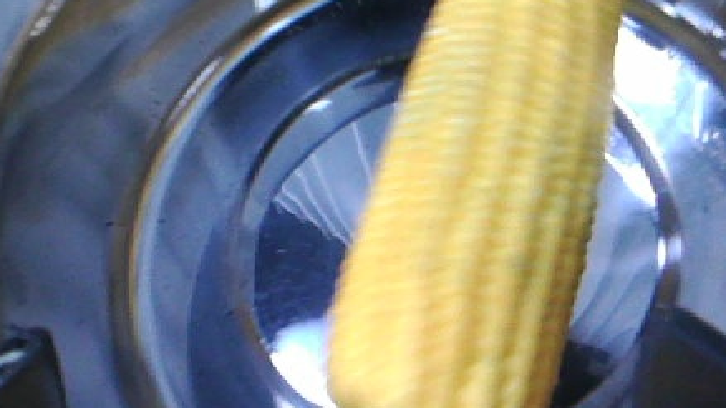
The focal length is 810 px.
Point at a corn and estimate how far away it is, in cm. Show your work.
Pixel: (466, 259)
Edge pixels: (387, 142), (593, 192)
Size in the image = sqrt((593 - 387)^2 + (192 - 142)^2) = 212 px
Actual size ≈ 4.5 cm
Depth = focal length * actual size / size in the image = 810 * 4.5 / 212 = 17.2 cm
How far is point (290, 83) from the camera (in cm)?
26.7
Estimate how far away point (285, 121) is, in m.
0.268
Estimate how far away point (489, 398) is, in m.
0.153
